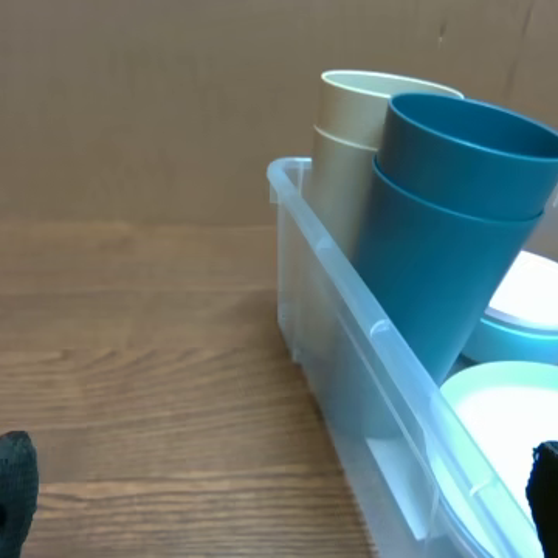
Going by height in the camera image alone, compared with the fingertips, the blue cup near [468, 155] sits higher.
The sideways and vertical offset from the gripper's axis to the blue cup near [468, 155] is 8 cm to the right and 3 cm up.
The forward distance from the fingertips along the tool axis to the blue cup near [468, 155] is 14 cm.
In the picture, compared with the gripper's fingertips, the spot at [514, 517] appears lower.
